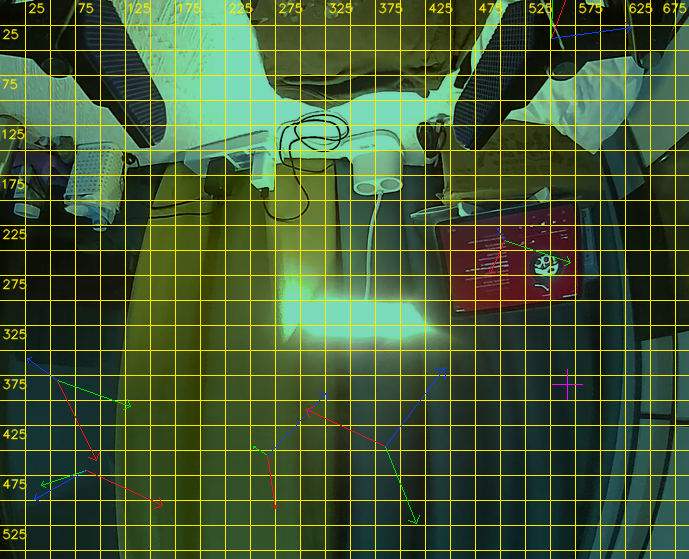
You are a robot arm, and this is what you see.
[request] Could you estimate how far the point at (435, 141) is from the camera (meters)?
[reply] About 0.557 m
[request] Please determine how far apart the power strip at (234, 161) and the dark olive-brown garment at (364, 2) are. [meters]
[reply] About 0.406 m
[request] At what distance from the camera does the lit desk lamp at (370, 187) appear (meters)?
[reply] About 0.642 m
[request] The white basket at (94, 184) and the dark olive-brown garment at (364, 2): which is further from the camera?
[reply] The white basket
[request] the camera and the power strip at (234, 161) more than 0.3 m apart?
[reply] Yes
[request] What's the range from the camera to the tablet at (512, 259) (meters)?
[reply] About 0.544 m
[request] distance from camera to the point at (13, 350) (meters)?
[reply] About 0.539 m
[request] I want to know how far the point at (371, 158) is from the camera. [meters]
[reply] About 0.618 m
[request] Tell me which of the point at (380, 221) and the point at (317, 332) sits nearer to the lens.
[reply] The point at (317, 332)
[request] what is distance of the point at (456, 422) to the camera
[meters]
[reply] About 0.525 m
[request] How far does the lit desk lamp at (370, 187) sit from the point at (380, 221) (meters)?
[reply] About 0.069 m
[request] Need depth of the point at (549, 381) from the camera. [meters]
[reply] About 0.556 m
